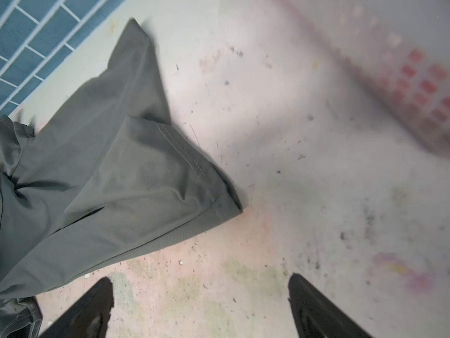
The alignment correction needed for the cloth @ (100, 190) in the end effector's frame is 11.0 cm to the left and 2.5 cm down.
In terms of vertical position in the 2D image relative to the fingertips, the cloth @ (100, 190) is further up.
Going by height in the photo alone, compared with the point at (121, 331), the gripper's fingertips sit higher.
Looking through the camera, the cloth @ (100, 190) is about 21.9 cm away.
